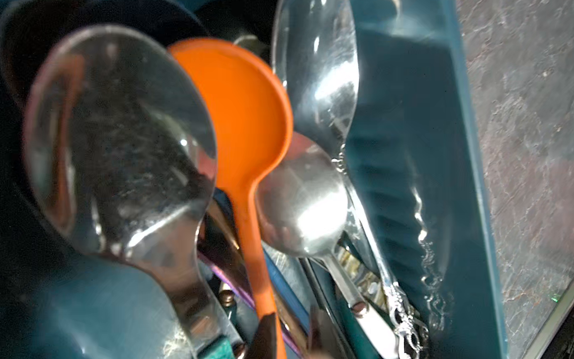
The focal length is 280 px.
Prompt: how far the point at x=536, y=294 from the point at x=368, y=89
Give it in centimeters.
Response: 35.0 cm.

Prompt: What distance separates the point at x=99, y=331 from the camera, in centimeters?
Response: 11.3 cm.

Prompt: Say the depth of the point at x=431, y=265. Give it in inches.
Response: 5.5 in.

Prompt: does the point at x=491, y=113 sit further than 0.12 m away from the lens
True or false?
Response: True.

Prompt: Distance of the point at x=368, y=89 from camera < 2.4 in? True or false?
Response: False.

